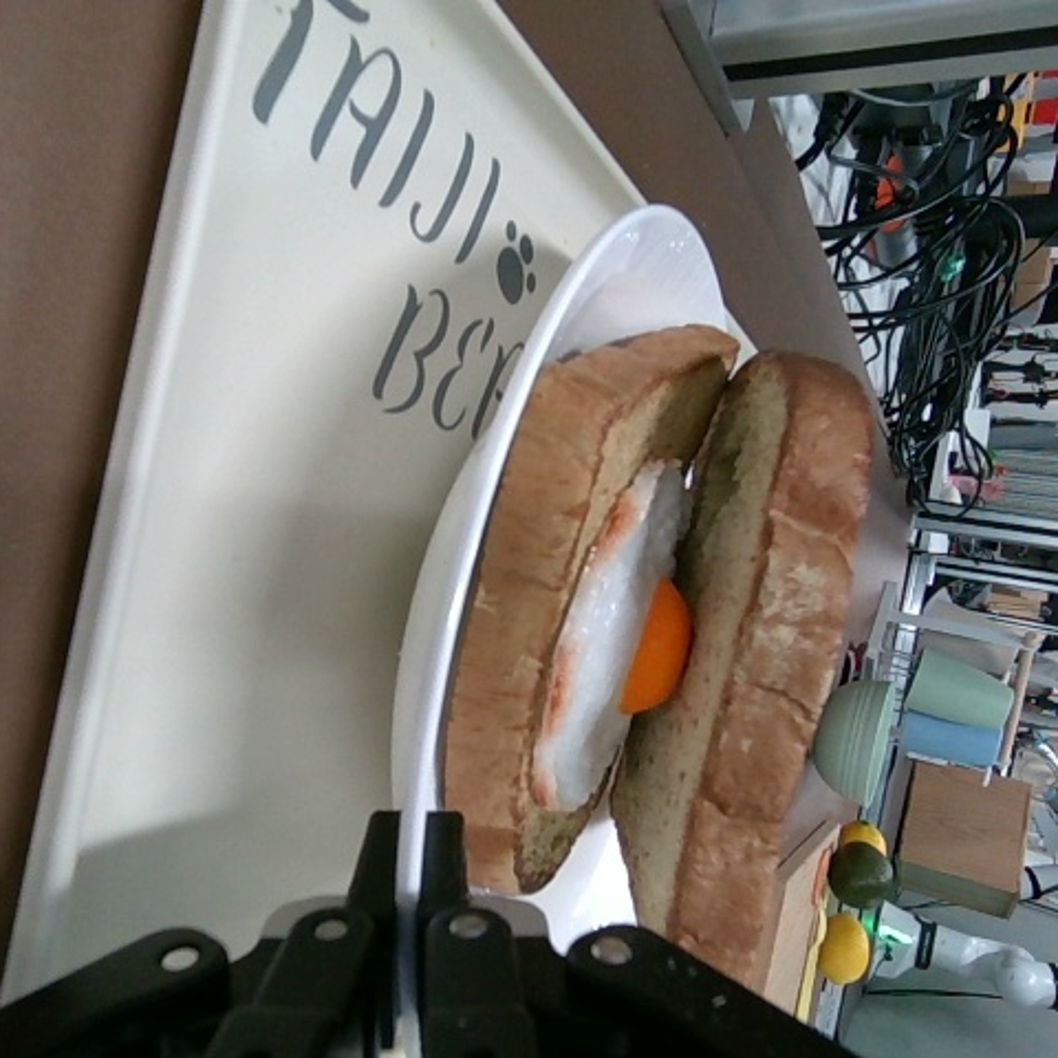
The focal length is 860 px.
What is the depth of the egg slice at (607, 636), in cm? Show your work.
Actual size ≈ 7.7 cm
Opposite edges: (559, 809), (656, 461)
Size in the image = sqrt((656 - 559)^2 + (809 - 461)^2) = 361 px
Distance = focal length * actual size / size in the image = 860 * 7.7 / 361 = 18.3 cm
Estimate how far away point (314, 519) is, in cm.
16.9
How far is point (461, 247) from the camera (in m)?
0.195
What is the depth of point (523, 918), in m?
0.127
